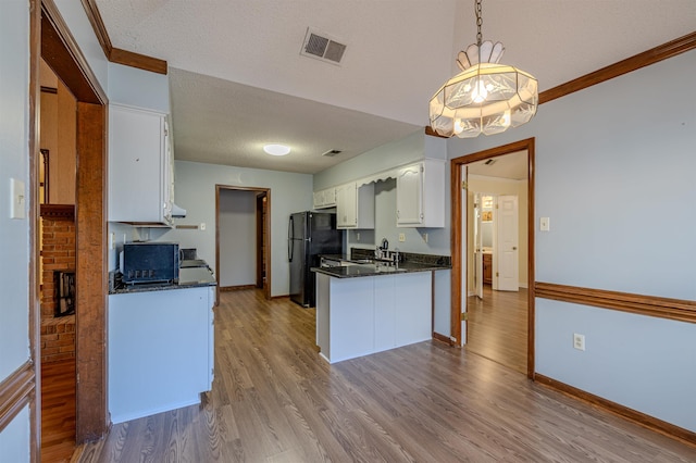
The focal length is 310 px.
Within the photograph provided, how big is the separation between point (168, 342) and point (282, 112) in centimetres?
222

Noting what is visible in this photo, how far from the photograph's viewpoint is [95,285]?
1.89 meters

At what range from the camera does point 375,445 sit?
1.88 metres

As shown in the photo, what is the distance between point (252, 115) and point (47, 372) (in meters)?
2.96

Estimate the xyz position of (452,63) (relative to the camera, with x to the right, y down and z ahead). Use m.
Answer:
(0.96, -1.53, 2.84)

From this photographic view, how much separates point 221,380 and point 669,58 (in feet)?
13.2

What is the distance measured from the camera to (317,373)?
111 inches

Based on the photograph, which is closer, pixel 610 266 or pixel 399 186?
pixel 610 266

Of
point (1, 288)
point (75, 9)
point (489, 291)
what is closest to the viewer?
point (1, 288)

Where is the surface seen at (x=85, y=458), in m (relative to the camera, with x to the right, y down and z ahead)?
(-1.48, 1.28, 1.75)

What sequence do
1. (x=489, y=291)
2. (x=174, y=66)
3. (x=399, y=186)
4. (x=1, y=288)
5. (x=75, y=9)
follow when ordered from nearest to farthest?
(x=1, y=288), (x=75, y=9), (x=174, y=66), (x=399, y=186), (x=489, y=291)

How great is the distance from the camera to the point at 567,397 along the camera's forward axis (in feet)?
8.06

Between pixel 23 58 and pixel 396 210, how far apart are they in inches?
148

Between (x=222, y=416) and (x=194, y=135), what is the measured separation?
3074 millimetres

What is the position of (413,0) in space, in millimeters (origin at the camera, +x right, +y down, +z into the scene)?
(481, -1690, 2275)

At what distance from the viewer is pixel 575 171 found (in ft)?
8.17

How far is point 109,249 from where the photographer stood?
2.00m

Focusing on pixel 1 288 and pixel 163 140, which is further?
pixel 163 140

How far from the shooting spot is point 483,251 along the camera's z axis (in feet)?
24.0

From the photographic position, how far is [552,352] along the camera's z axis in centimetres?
262

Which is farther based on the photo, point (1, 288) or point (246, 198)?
point (246, 198)

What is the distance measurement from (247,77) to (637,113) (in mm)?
2851

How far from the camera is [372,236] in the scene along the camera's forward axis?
5000mm
